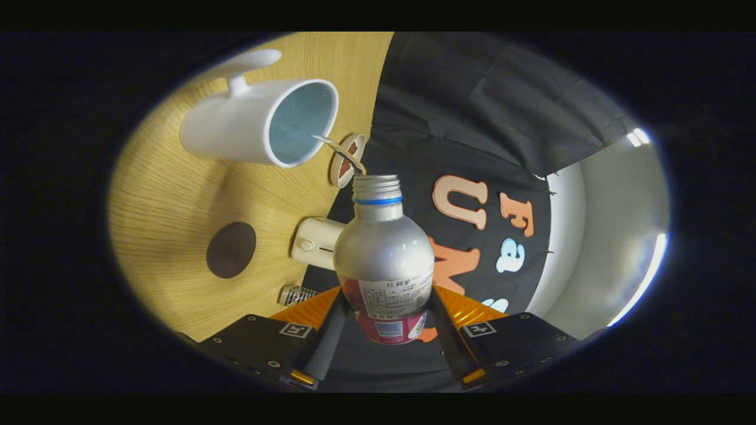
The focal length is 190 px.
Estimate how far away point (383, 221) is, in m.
0.105
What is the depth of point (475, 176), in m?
0.861
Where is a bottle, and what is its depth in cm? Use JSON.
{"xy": [384, 257], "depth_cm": 9.7}
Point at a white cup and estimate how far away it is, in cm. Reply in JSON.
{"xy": [253, 124], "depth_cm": 5.6}
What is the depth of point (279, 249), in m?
0.366
